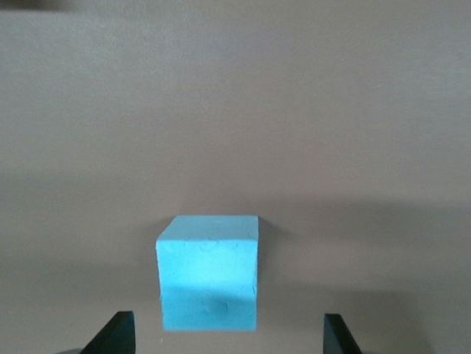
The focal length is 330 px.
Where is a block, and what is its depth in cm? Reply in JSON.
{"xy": [205, 252], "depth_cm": 18.0}
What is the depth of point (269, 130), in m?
0.23
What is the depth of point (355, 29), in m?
0.22
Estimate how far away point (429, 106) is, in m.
0.23
